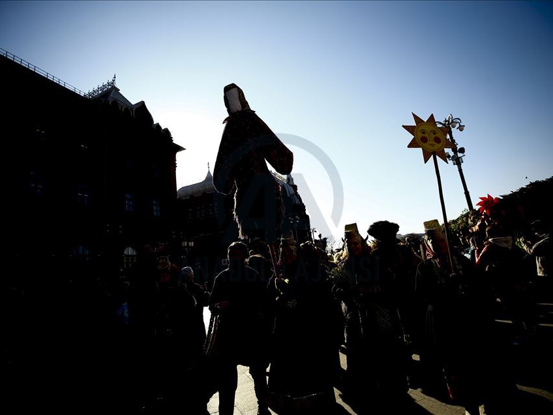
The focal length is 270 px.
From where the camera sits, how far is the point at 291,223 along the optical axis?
4.07 metres

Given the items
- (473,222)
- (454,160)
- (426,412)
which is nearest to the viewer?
(426,412)

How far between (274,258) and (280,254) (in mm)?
92

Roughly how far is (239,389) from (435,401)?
2.74 meters

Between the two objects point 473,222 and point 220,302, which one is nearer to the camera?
point 220,302

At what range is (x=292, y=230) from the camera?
4065 millimetres

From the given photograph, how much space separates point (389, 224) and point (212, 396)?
372 centimetres

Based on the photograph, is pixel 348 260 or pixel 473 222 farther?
pixel 473 222

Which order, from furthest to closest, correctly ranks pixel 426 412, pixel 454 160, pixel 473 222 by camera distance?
pixel 454 160 > pixel 473 222 > pixel 426 412

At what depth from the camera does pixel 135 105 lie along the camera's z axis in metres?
26.5

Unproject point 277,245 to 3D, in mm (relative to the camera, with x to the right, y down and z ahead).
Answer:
(14, 512, 3703)

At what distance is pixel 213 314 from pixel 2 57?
74.8 ft

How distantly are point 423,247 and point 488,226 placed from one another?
5.40 feet

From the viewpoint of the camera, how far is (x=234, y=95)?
361 centimetres

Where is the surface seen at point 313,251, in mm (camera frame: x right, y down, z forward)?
(465, 546, 3362)

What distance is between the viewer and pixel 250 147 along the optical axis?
11.1ft

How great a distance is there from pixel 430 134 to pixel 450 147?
40cm

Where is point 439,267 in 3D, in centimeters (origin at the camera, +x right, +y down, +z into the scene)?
(194, 71, 320)

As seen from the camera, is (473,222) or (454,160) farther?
(454,160)

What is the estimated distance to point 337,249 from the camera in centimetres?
757

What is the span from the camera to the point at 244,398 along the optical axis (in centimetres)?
393

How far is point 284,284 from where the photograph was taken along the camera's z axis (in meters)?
3.35

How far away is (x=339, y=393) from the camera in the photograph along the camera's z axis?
383 cm
